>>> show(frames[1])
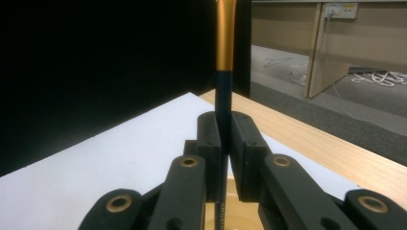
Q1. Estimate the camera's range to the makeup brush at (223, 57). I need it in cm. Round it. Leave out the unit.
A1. 7

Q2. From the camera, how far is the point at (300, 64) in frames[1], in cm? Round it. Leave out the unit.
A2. 200

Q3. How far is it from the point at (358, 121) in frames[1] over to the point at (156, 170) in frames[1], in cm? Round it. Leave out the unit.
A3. 142

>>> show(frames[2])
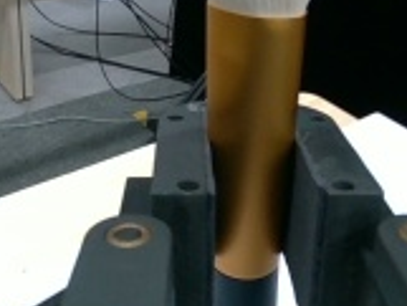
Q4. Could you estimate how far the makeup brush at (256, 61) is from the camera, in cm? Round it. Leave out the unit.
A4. 9

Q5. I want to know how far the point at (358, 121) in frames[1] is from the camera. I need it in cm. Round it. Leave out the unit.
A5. 129

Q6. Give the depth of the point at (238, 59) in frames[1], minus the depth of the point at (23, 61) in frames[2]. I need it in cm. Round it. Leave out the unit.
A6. -46

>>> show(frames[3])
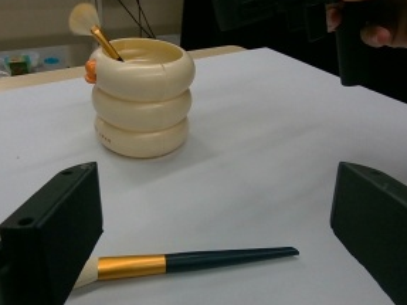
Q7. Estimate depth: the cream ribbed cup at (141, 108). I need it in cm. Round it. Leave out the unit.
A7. 28

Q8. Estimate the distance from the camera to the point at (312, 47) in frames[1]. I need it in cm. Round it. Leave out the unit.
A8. 133

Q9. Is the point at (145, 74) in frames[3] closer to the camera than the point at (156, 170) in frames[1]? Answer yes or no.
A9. yes

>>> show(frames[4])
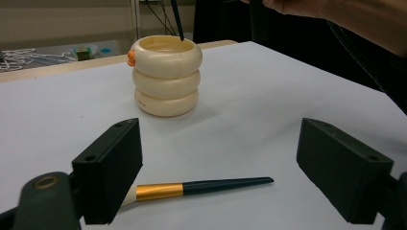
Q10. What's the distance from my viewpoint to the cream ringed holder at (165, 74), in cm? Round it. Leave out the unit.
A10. 27

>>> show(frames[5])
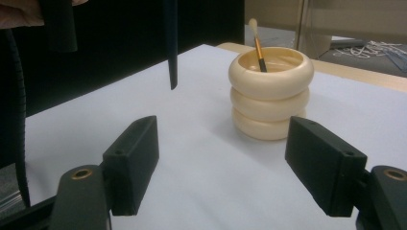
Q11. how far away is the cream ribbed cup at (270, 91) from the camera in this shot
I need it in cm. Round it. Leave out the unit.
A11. 23

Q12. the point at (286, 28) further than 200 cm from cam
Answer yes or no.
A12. no

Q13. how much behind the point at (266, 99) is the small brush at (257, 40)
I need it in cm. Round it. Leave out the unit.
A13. 4

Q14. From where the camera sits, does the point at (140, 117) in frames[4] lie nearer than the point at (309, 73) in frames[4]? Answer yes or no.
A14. yes

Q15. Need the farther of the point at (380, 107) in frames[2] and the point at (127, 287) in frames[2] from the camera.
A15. point at (380, 107) in frames[2]

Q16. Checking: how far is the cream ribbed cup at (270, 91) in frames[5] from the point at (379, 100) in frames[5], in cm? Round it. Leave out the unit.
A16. 21

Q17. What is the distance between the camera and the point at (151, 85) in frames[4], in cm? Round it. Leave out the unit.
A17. 28

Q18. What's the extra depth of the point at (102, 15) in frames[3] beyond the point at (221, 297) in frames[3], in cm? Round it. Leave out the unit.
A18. 135

